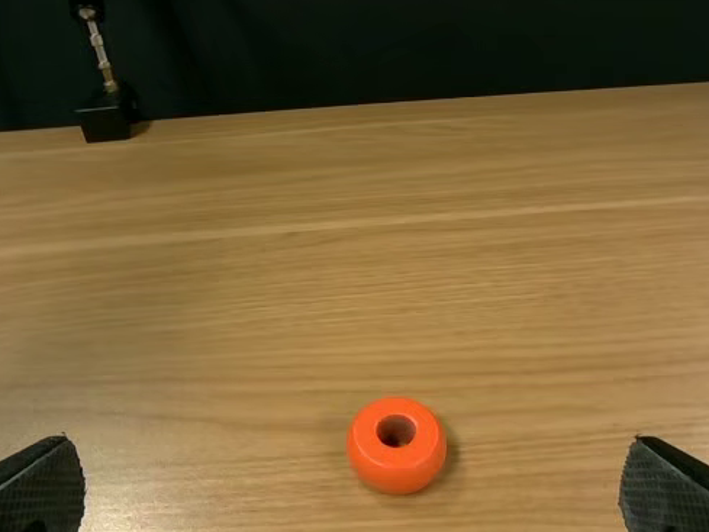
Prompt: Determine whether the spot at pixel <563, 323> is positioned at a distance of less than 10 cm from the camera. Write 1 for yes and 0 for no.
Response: 0

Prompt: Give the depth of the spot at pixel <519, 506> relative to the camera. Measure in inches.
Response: Roughly 9.3 in from the viewpoint.

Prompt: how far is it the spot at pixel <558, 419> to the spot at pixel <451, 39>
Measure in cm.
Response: Roughly 52.6 cm in a straight line.

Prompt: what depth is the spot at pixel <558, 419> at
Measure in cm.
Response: Its depth is about 27.0 cm.

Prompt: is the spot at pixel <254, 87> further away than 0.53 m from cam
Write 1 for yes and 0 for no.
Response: 1

